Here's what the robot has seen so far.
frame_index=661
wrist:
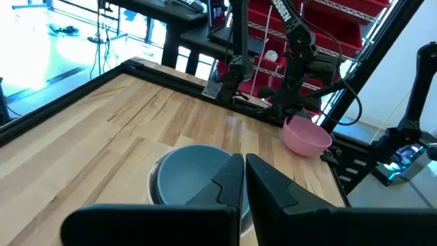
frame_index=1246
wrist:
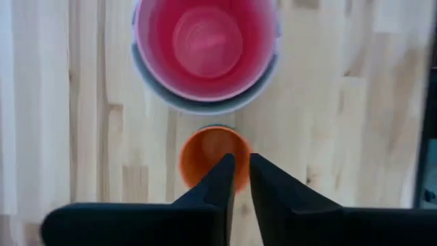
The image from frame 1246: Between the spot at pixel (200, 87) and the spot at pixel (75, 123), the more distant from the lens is the spot at pixel (75, 123).
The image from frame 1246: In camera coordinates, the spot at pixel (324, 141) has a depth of 37 centimetres.
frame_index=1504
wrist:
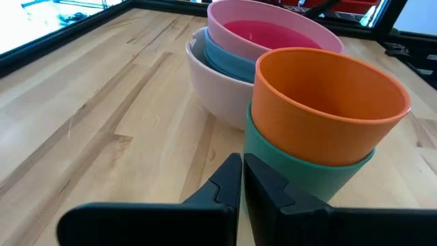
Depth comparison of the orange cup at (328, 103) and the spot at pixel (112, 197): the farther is the spot at pixel (112, 197).
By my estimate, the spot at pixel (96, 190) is 20 centimetres from the camera.
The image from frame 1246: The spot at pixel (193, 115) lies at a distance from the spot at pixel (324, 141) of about 22 centimetres.
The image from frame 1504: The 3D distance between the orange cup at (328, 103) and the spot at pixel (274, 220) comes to 12 centimetres.
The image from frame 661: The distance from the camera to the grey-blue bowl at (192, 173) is 37 centimetres.
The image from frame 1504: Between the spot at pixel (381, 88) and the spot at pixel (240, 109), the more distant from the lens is the spot at pixel (240, 109).
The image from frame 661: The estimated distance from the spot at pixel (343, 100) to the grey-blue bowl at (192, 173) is 59 centimetres.
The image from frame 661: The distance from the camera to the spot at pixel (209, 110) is 72 centimetres.
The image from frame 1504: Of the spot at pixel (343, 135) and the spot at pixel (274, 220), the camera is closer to the spot at pixel (274, 220).
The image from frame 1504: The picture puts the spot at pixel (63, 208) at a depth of 19 centimetres.
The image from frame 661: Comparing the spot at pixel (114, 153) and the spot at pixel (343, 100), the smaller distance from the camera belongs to the spot at pixel (114, 153).
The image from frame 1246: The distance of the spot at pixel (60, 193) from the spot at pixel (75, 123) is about 12 centimetres.
